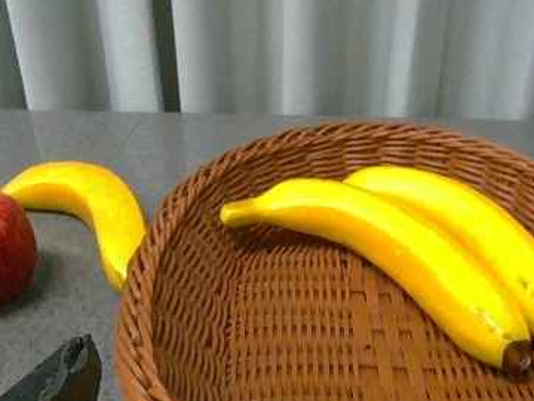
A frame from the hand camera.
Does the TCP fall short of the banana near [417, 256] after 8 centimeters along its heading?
Yes

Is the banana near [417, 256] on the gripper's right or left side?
Right

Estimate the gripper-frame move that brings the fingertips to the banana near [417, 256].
7.2 centimeters to the right; 11.4 centimeters down; 19.7 centimeters forward

